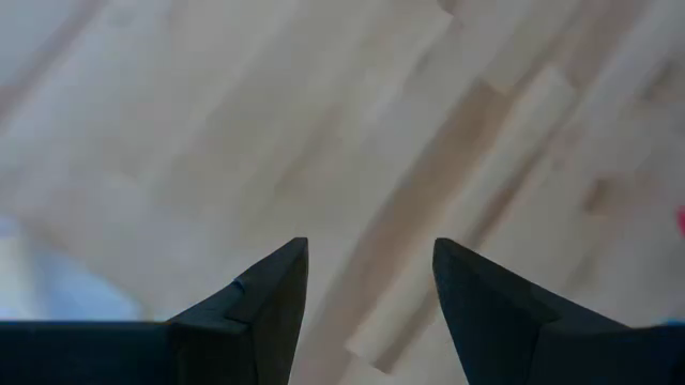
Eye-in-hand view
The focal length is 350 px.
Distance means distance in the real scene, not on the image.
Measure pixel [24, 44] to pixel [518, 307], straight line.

Around 292 mm.

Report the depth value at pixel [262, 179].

Around 243 mm.

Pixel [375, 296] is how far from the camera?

Around 265 mm.

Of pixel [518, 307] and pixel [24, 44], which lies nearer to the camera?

Pixel [518, 307].

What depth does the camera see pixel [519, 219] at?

Around 286 mm.

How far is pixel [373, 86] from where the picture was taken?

Around 254 mm.

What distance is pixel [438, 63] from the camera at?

Around 264 mm.

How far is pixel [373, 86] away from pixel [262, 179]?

Around 105 mm.

